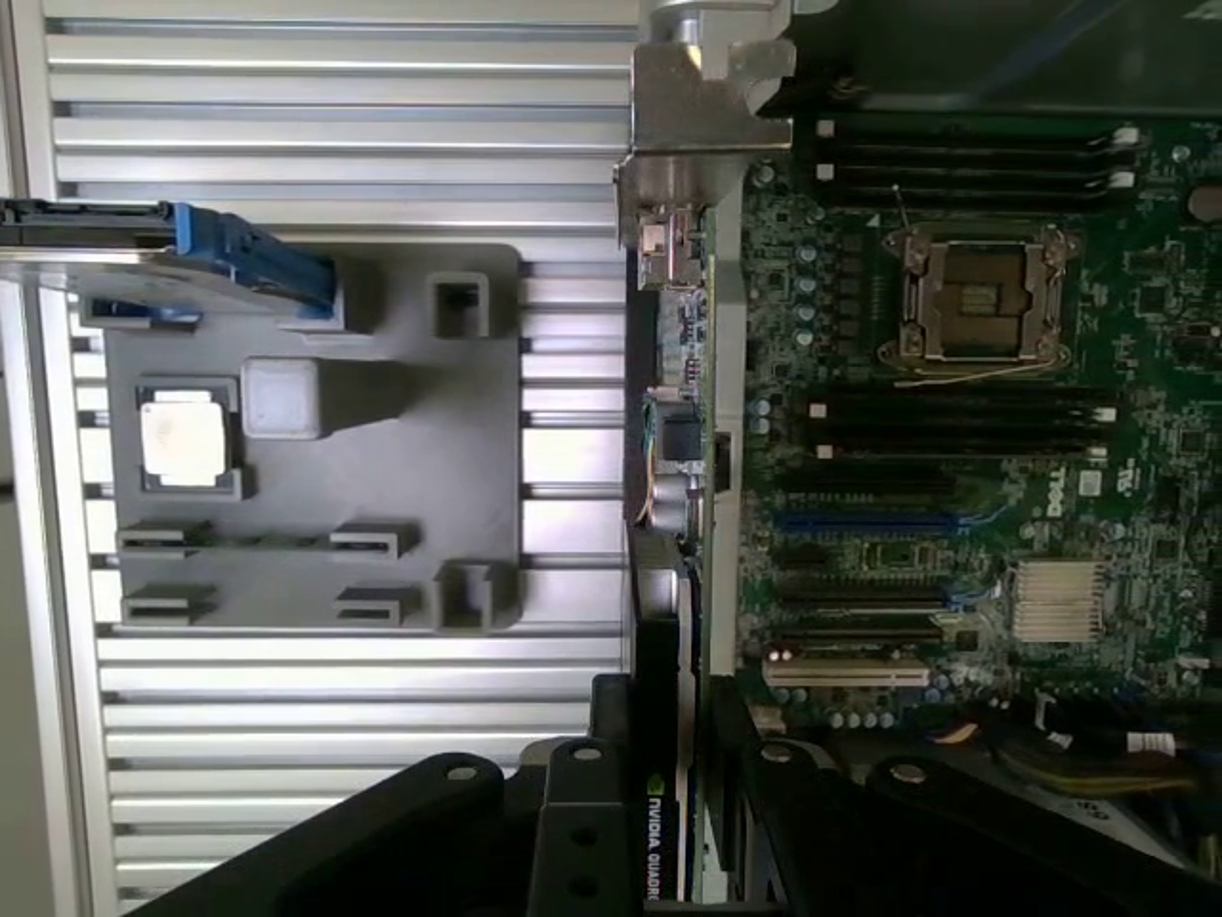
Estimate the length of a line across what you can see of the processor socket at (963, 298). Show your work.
True size ≈ 8.1 cm
Edges: (904, 295), (1061, 304)
Size in pixels = √((1061 − 904)² + (304 − 295)²) = 157 px
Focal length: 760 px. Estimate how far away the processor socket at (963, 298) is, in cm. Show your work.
Distance = focal length × true size / size in pixels = 760 × 8.1 / 157 = 39.2 cm
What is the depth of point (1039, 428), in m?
0.389
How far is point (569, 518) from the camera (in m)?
0.414
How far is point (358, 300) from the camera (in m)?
0.374
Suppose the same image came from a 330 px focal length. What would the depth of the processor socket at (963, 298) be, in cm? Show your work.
Distance = focal length × true size / size in pixels = 330 × 8.1 / 157 = 17.0 cm
